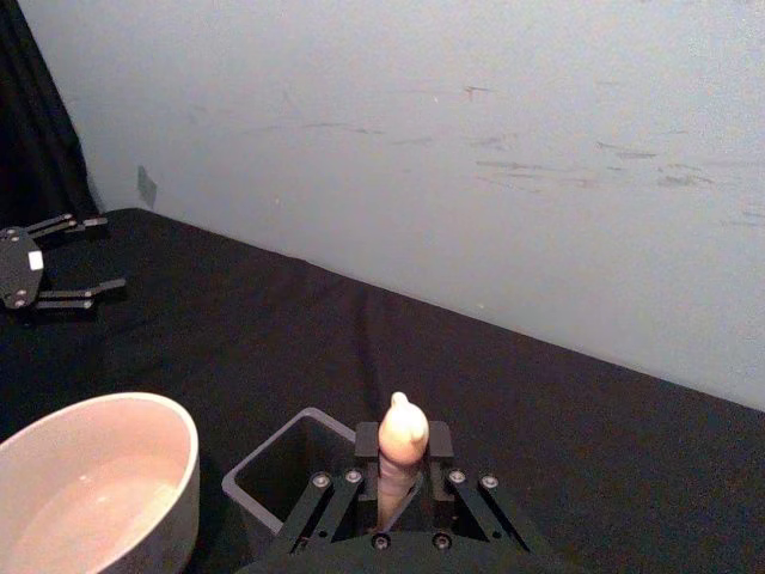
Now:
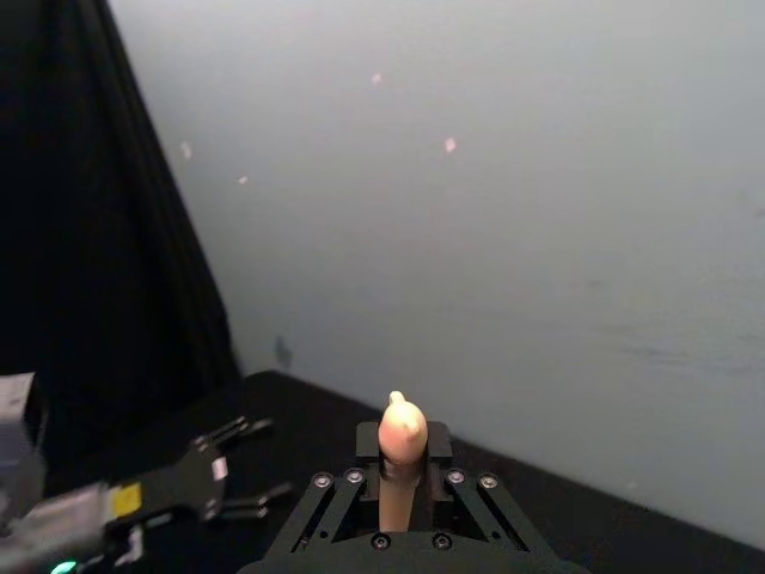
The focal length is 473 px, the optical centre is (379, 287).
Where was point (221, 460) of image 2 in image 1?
[37, 254]
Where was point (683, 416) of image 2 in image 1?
[531, 232]
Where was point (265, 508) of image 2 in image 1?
[93, 300]
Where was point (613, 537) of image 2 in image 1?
[455, 344]
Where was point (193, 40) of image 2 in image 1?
out of view
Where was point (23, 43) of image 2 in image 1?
out of view
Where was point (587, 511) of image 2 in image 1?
[436, 325]
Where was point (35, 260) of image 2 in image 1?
out of view
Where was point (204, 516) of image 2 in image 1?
[13, 304]
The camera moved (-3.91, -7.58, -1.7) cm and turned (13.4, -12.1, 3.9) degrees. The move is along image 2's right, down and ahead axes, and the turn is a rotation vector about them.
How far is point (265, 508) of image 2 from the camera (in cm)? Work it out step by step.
Match in image 1: (93, 300)
Lens distortion: small
Without the rotation = (93, 300) rotated by (-13.4, 12.1, -3.9) degrees = (213, 422)
Shift in y = 422 - 508 = -86 px
Pixels from centre = 422 - 287 = 135 px
Depth = (focal length · move down - pixels from centre · move ahead) / shift = (473 · (-7.58) - 135 · (-1.7)) / (-86) = (-3585.34 - (-229.5)) / (-86) = -3355.84 / (-86) = 39.0 cm
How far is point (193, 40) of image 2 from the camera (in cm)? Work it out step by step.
Match in image 1: out of view, so can't triangulate
Depth by eye ≈ 72.6 cm
